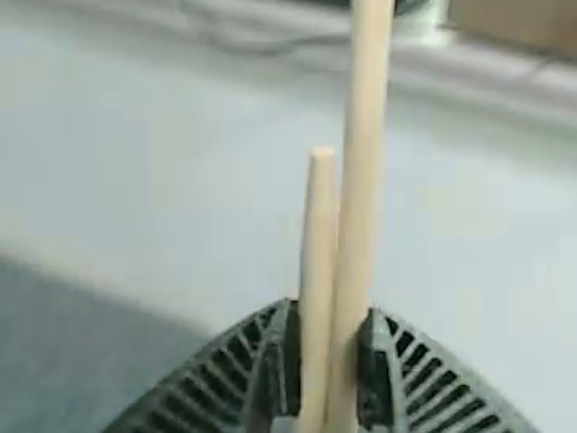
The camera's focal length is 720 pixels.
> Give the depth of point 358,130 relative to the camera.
122 mm
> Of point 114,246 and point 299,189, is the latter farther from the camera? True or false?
False
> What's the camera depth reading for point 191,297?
587 mm
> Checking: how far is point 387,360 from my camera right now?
111 mm
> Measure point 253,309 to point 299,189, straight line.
115 mm
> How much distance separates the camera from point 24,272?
641 mm
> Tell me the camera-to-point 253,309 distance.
559 mm
